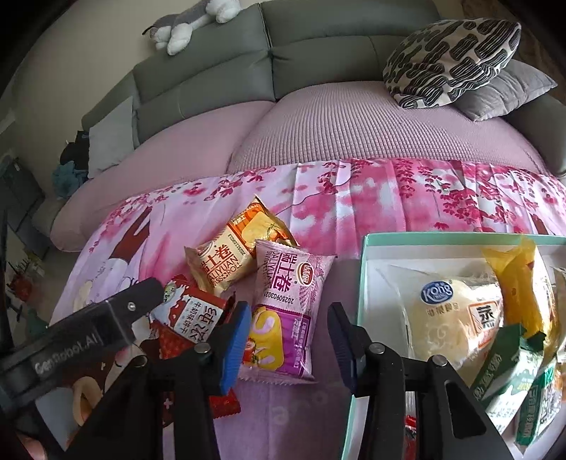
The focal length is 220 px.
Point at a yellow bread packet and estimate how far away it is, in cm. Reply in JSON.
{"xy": [219, 262], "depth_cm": 17.1}
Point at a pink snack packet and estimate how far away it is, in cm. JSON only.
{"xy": [292, 277], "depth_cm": 14.1}
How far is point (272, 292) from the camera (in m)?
0.13
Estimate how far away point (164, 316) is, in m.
0.14
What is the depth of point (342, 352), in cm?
8.2
